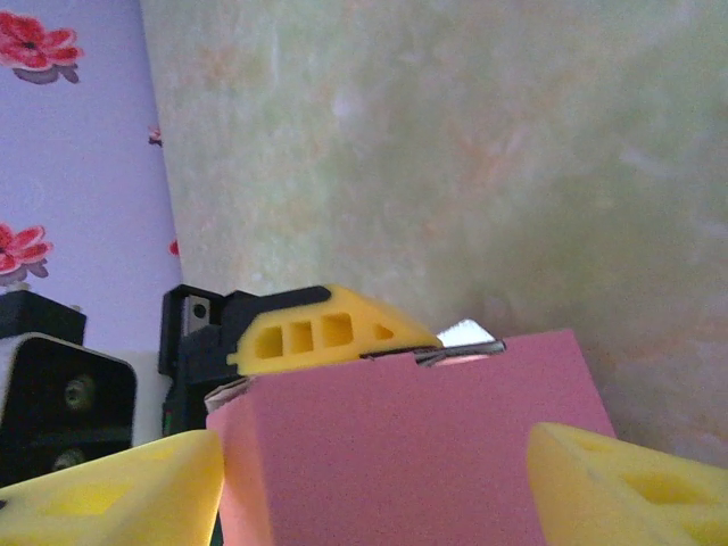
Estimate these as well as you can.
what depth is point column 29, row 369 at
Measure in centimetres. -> 10.2 cm
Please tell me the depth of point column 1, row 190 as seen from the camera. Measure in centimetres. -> 57.8 cm
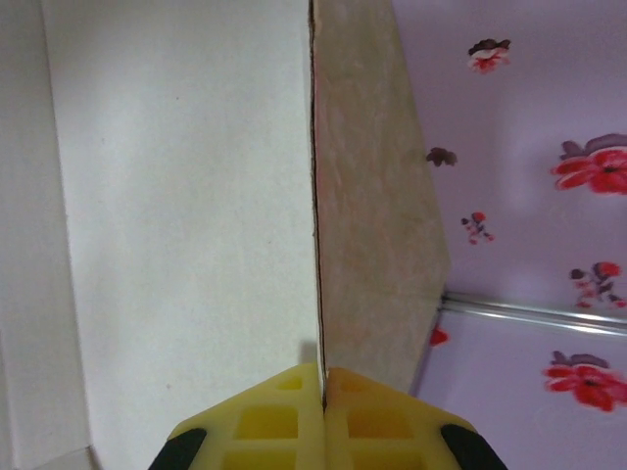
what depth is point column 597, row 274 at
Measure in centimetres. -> 55.9 cm
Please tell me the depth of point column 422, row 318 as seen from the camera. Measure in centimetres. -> 57.3 cm
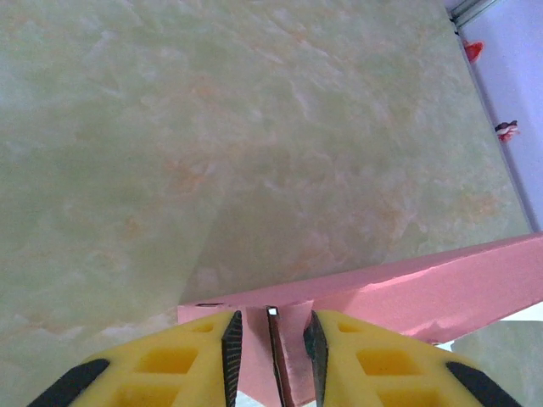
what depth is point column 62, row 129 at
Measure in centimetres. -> 19.5 cm
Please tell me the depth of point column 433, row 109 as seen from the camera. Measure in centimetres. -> 45.0 cm
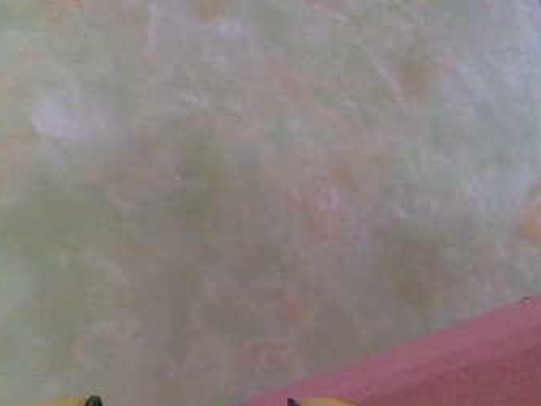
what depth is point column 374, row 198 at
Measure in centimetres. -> 31.3 cm
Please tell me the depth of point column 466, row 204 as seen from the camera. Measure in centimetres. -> 37.4 cm
